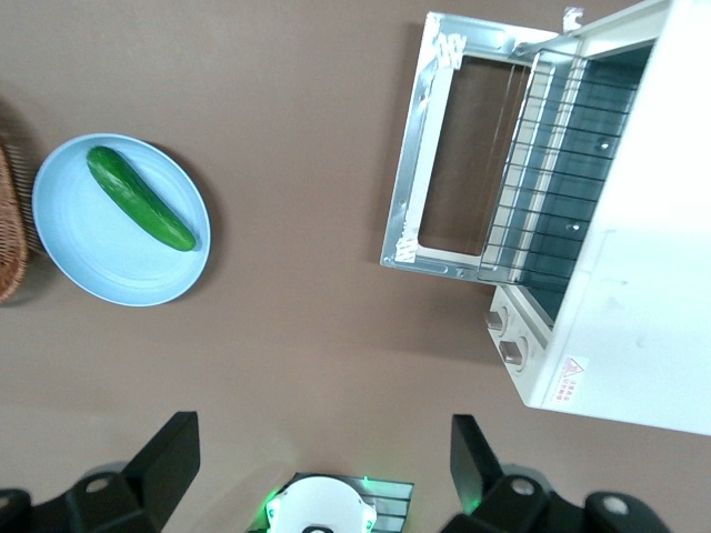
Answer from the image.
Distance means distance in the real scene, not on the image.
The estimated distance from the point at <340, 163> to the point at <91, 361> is 48.3 cm.
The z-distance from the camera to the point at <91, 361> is 64.5 cm.
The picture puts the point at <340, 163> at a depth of 54.3 cm.
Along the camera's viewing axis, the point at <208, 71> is 50.7 cm out.
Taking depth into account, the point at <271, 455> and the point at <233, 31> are 61.8 cm apart.
